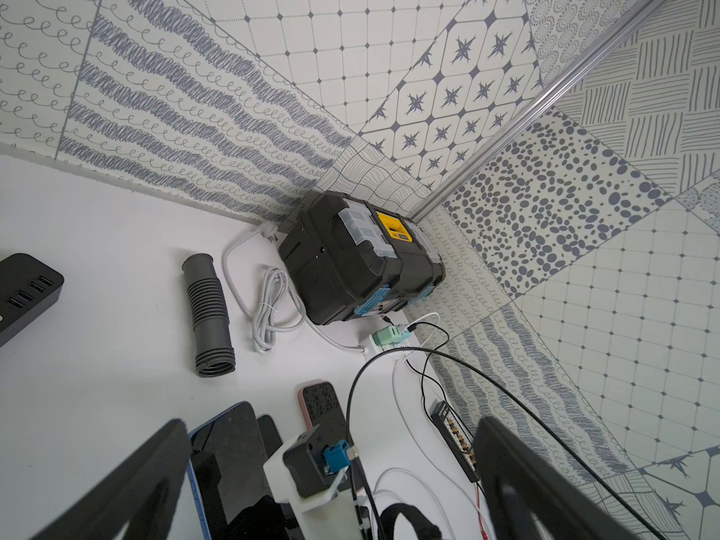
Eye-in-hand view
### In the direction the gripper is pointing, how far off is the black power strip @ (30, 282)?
17.9 cm in the pointing direction.

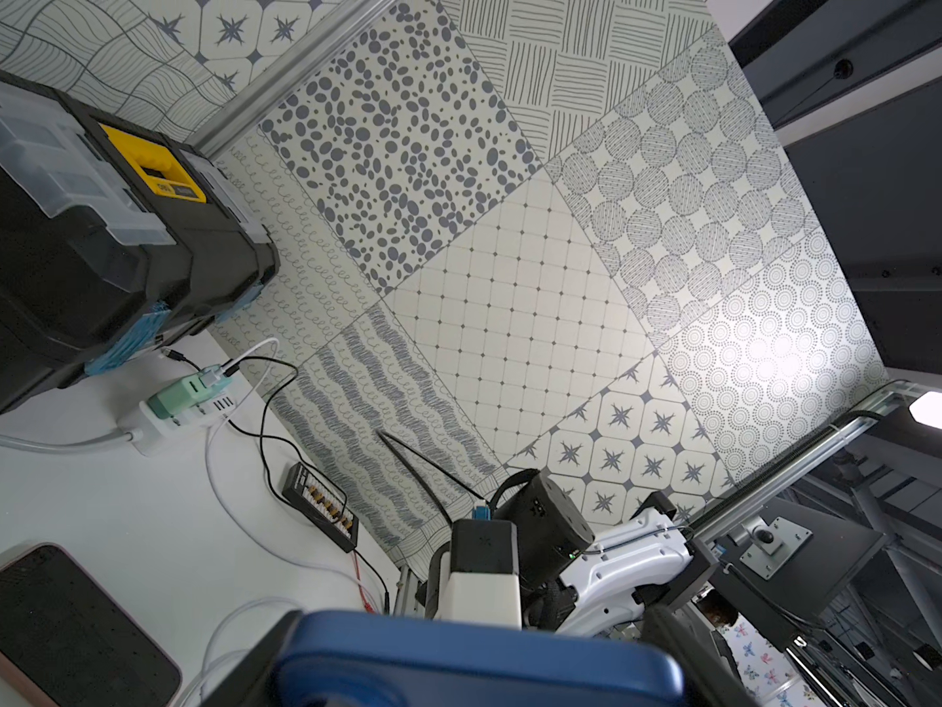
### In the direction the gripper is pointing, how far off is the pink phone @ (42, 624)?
12.5 cm in the pointing direction.

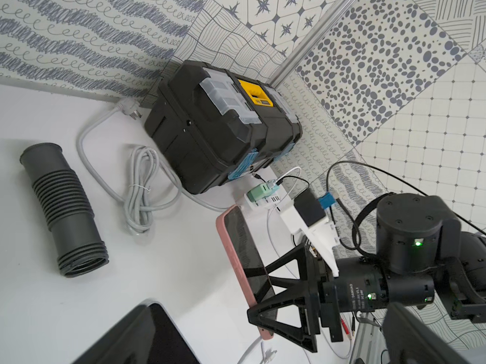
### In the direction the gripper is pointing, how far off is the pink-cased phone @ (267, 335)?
11.5 cm in the pointing direction.

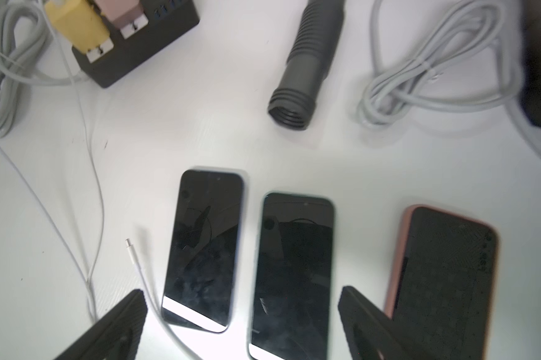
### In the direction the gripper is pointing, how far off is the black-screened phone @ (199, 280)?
8.5 cm in the pointing direction.

